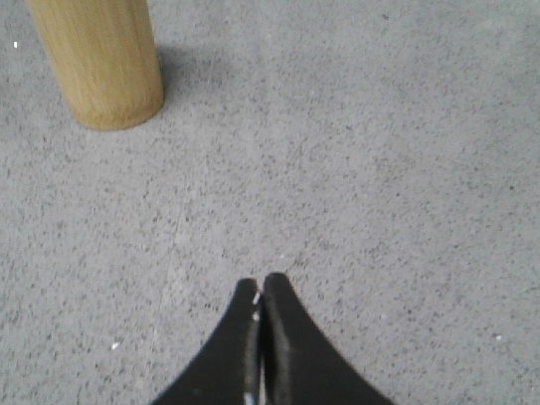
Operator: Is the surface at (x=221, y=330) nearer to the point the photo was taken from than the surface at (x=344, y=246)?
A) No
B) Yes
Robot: B) Yes
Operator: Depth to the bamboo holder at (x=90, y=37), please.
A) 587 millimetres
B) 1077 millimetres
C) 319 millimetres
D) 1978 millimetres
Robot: C) 319 millimetres
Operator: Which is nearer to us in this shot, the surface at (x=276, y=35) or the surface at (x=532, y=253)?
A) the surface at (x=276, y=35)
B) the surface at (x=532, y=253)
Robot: B) the surface at (x=532, y=253)
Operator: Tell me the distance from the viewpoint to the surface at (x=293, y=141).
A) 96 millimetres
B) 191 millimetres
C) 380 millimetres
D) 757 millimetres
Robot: C) 380 millimetres
